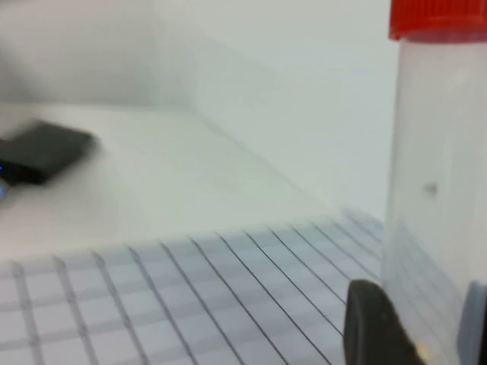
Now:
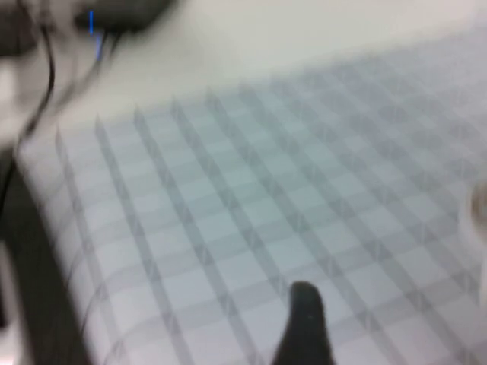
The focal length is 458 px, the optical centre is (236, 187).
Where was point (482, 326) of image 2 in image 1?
out of view
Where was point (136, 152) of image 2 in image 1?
[2, 306]
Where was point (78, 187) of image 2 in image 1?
out of view
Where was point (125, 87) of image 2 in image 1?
[8, 239]
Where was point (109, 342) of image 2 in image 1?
out of view
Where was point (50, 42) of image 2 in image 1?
out of view
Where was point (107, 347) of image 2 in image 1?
out of view
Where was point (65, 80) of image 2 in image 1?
out of view
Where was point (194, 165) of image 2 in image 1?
[63, 325]
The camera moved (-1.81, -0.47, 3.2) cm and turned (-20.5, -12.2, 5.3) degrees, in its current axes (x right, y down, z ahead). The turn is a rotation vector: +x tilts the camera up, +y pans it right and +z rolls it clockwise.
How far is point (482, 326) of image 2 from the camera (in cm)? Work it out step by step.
Same point in image 1: out of view, so can't triangulate
Depth ~ 31.4 cm
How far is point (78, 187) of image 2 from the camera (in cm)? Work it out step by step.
Same point in image 1: out of view, so can't triangulate
Depth ~ 41.7 cm
